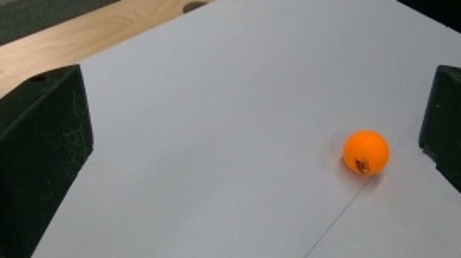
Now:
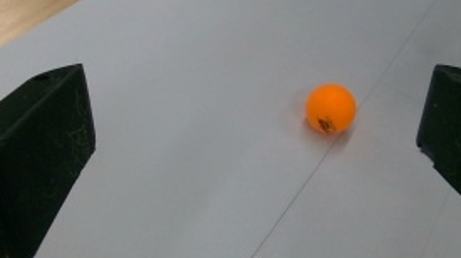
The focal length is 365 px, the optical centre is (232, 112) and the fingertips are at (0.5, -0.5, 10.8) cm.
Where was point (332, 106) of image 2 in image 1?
[369, 149]
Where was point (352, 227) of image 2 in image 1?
out of view
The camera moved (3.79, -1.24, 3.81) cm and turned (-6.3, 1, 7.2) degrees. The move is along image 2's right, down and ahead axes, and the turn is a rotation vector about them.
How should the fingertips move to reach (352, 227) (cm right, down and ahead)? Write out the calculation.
Match in image 1: out of view, so can't triangulate
Depth by eye ≈ 26.0 cm
Right of the camera = (x − centre x) × depth / focal length = (352 − 232) × 26.0 / 365 = 8.5 cm
Down from the camera = (y − centre y) × depth / focal length = (227 − 112) × 26.0 / 365 = 8.2 cm
From the fingertips = (right, down, depth) − fingertips = (8.5, 8.2, 26.0) − (0.5, -0.5, 10.8) = (8.0, 8.7, 15.2) cm
Would the fingertips close on that exact spot? no
